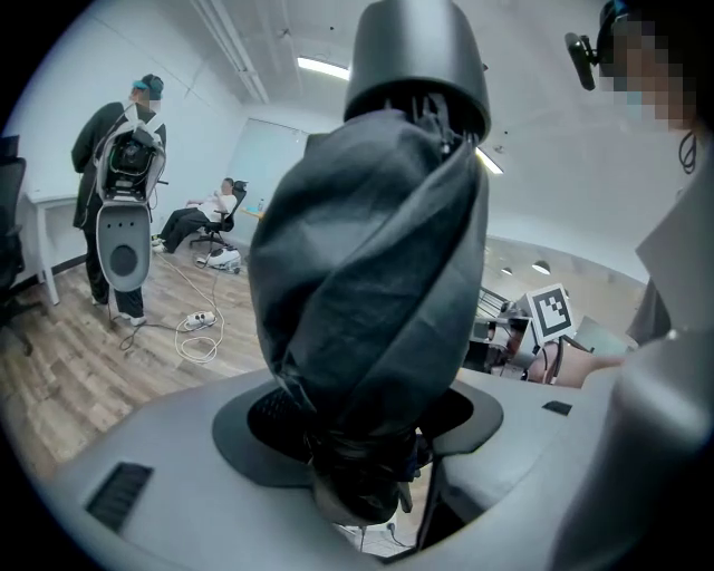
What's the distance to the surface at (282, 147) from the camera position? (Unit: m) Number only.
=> 2.422
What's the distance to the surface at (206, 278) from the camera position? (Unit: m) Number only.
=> 1.506
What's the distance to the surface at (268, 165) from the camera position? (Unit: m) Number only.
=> 2.465
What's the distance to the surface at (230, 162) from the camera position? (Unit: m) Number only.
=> 2.261
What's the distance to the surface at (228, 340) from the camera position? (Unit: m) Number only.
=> 1.007
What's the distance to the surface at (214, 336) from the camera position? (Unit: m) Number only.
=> 0.971
